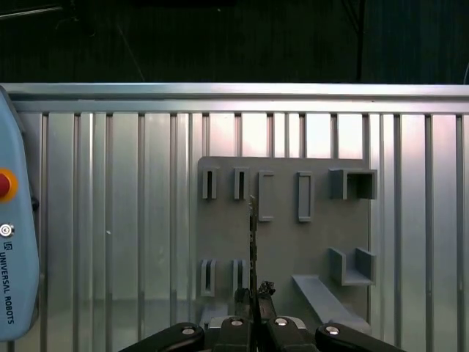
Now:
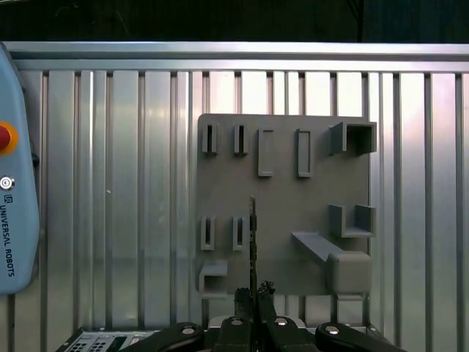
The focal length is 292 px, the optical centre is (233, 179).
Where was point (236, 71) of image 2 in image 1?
[236, 112]
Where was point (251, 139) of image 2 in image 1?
[251, 182]
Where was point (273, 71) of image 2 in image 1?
[273, 112]
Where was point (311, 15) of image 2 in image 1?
[312, 27]
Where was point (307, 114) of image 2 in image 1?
[307, 155]
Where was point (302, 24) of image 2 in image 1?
[302, 37]
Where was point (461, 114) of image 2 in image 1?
[461, 155]
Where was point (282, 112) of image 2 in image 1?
[282, 154]
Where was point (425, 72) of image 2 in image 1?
[426, 114]
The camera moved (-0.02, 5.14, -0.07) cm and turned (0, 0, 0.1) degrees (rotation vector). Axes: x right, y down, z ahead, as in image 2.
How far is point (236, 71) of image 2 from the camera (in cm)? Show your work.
Same point in image 1: (236, 112)
Lens distortion: small
Without the rotation = (236, 112) rotated by (0, 0, -0.1) degrees = (236, 112)
Shift in y = 112 - 71 = 41 px
Pixels from centre = 112 - 179 = -67 px
Depth = (focal length * move down - pixels from centre * move ahead) / shift = (292 * 5.14 - (-67) * (-0.07)) / 41 = (1500.88 - 4.69) / 41 = 1496.19 / 41 = 36.5 cm
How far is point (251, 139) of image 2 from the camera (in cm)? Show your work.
Same point in image 1: (251, 182)
Lens distortion: small
Without the rotation = (251, 182) rotated by (0, 0, -0.1) degrees = (251, 182)
Shift in y = 182 - 139 = 43 px
Pixels from centre = 182 - 179 = 3 px
Depth = (focal length * move down - pixels from centre * move ahead) / shift = (292 * 5.14 - 3 * (-0.07)) / 43 = (1500.88 - (-0.21)) / 43 = 1501.09 / 43 = 34.9 cm
